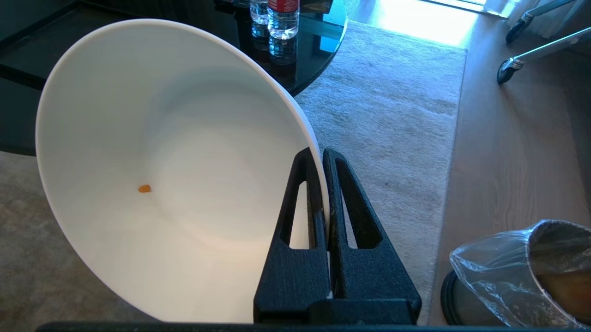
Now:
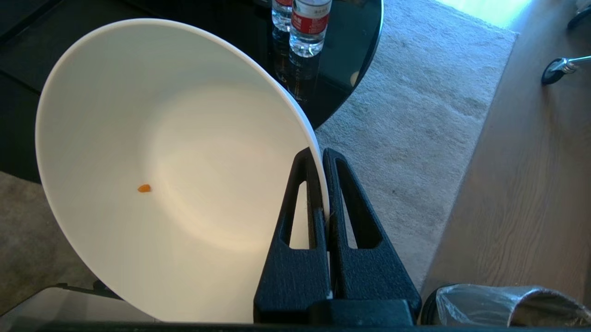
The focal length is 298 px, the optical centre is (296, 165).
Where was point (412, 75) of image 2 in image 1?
[383, 87]
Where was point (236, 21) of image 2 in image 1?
[219, 21]
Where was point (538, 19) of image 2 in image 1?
[480, 37]
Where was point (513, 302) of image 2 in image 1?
[525, 237]
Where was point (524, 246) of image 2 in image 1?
[525, 220]
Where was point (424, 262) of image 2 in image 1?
[431, 246]
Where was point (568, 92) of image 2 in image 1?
[523, 88]
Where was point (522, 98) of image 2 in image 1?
[485, 96]
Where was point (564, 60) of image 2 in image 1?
[511, 59]
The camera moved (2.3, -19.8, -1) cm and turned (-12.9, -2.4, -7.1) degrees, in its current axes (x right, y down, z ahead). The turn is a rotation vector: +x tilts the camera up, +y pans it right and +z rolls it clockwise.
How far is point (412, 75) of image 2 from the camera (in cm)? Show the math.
Match in image 1: (383, 87)
Lens distortion: small
With the camera's turn undone = (383, 87) rotated by (12.9, 2.4, 7.1) degrees = (419, 22)
Disparity in y = 22 - 75 = -53 px
Pixels from centre = 22 - 165 = -143 px
Depth = (focal length * move down - pixels from centre * move ahead) / disparity = (298 * (-19.8) - (-143) * (-1)) / (-53) = (-5900.4 - 143) / (-53) = -6043.4 / (-53) = 114.0 cm
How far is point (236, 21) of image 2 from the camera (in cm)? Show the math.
Match in image 1: (219, 21)
Lens distortion: small
With the camera's turn undone = (219, 21) rotated by (12.9, 2.4, 7.1) degrees = (247, -81)
Disparity in y = -81 - 21 = -102 px
Pixels from centre = -81 - 165 = -246 px
Depth = (focal length * move down - pixels from centre * move ahead) / disparity = (298 * (-19.8) - (-246) * (-1)) / (-102) = (-5900.4 - 246) / (-102) = -6146.4 / (-102) = 60.3 cm
